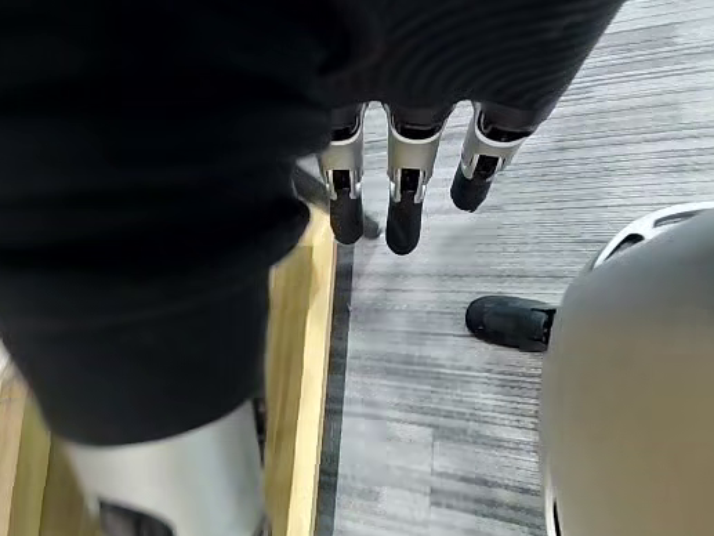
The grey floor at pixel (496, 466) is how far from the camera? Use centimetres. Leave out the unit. 50.6
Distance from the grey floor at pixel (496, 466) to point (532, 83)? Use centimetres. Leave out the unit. 53.0
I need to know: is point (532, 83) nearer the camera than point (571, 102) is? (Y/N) Y.
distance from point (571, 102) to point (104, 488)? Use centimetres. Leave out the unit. 61.3
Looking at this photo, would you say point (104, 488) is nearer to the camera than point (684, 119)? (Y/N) Y.
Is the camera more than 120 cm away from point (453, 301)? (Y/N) N.
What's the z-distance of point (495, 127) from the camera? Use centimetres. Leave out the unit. 11.6
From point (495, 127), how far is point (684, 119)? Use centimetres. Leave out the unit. 51.5
